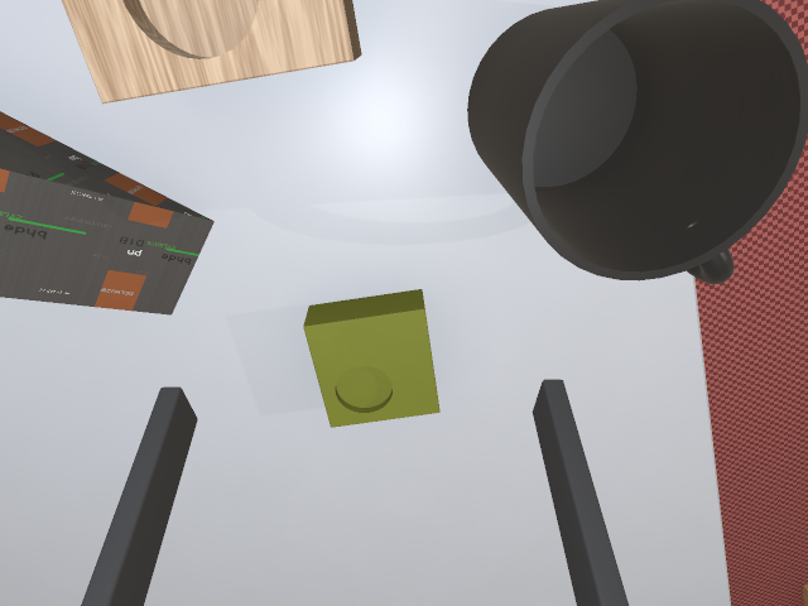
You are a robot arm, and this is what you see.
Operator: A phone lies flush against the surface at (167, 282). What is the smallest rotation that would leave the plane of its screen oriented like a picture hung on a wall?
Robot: 57°
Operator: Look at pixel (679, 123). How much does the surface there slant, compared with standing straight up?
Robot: 0°
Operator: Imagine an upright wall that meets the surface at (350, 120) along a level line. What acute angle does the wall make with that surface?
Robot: 90°
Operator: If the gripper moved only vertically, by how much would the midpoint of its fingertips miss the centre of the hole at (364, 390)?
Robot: 0.08 m
